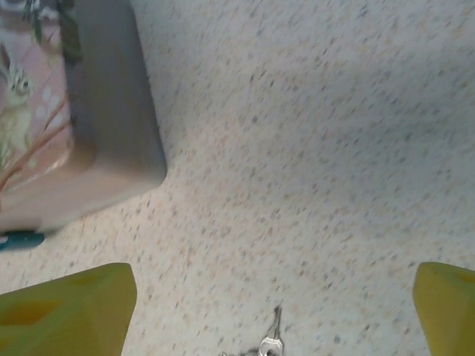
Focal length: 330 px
**If the camera pans left, will the rabbit @ (14, 115) drift toward the middle of the frame?**
yes

**Suppose the rabbit @ (14, 115) got nudged directly toward the key @ (272, 338). Would it move to the right or left in the image?**
right

